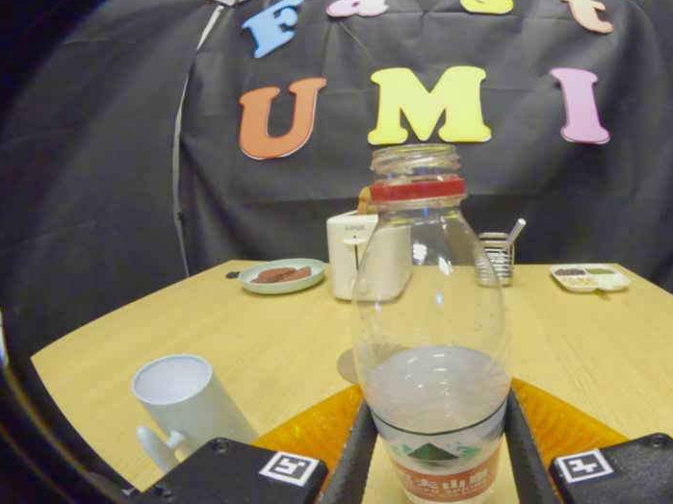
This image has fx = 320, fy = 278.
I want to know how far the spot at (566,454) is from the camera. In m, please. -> 0.057
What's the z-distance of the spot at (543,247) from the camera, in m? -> 0.737
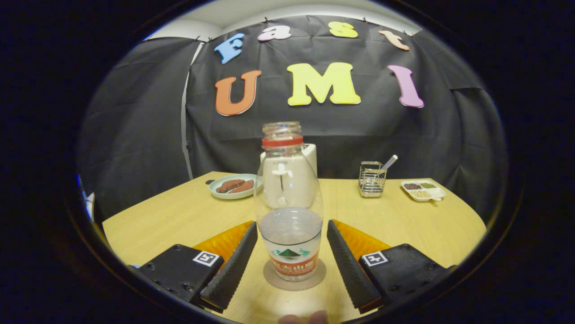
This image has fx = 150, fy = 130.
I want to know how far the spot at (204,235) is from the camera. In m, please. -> 0.268
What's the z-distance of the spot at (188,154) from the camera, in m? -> 0.906
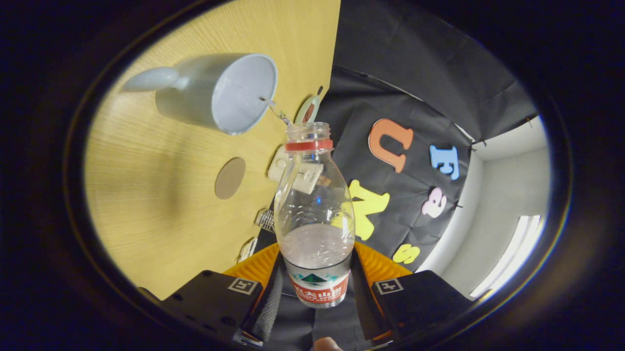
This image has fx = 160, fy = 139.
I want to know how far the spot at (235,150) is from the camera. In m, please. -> 0.313
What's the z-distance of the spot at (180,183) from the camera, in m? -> 0.186
